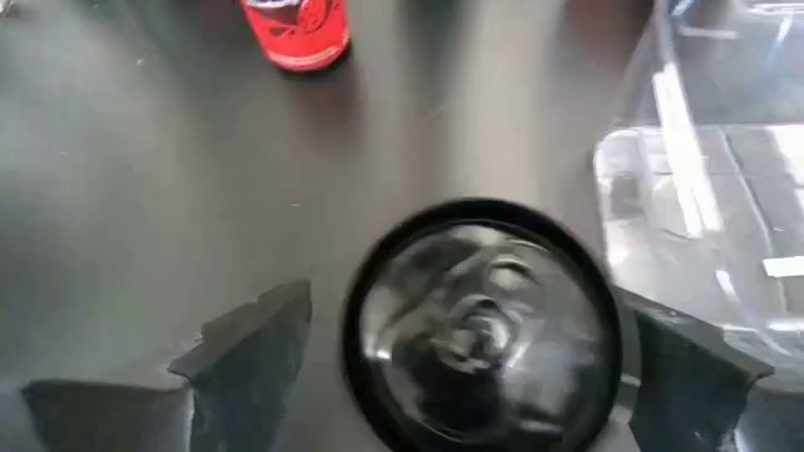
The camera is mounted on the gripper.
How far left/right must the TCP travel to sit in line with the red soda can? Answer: Left 8.1 centimetres.
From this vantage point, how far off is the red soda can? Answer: 26.1 centimetres.
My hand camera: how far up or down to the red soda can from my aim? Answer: Up 8.6 centimetres.
